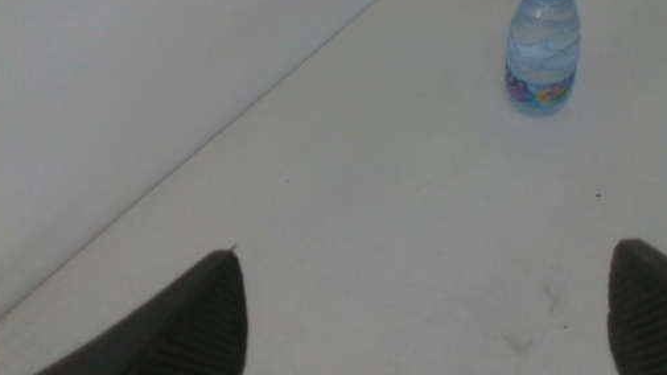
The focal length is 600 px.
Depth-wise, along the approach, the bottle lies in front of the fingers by 38.1 cm.
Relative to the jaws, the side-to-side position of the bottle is 10.9 cm to the right.
